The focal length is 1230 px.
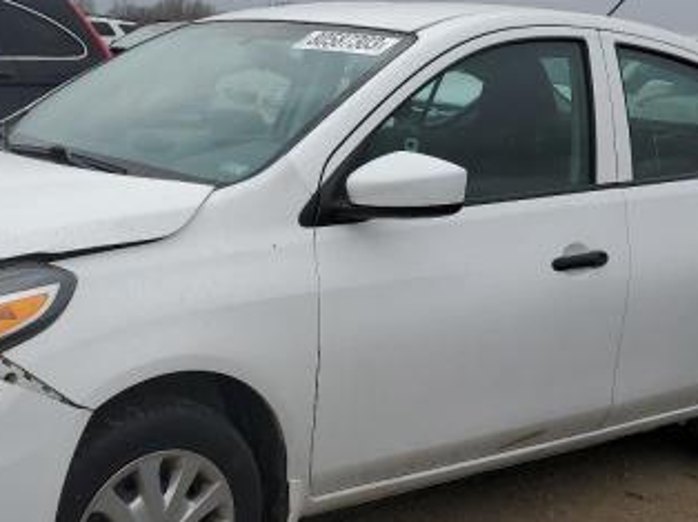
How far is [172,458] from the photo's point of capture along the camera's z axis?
2.96m

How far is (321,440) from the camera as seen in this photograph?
3.29 meters

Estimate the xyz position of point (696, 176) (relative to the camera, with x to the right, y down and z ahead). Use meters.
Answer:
(1.20, -0.29, 4.42)

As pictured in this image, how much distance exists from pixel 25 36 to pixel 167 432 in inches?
199

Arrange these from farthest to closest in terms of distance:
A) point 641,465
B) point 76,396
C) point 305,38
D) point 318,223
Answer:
point 641,465, point 305,38, point 318,223, point 76,396

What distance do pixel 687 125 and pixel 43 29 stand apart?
4379 millimetres

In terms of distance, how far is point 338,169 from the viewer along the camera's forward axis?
331cm

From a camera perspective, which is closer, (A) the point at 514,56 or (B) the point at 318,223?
(B) the point at 318,223

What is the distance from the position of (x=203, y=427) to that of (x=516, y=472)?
2027mm

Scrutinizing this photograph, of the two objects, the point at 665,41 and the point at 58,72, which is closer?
the point at 665,41

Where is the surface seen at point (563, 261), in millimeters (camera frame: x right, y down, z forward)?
(651, 4, 3828)

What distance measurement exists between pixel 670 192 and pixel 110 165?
1928 millimetres

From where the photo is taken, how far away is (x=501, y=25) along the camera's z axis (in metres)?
3.89

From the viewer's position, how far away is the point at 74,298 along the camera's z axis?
2765 mm

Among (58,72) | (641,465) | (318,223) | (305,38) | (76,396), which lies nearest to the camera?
(76,396)

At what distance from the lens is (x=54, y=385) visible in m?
2.67

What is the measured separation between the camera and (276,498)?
3295 millimetres

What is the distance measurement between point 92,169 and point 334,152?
2.19 feet

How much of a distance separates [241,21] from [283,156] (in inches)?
42.9

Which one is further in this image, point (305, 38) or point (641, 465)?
point (641, 465)

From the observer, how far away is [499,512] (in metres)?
4.31

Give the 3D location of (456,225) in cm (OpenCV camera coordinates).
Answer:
(31, -10, 358)

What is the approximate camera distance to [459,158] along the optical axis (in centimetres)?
369
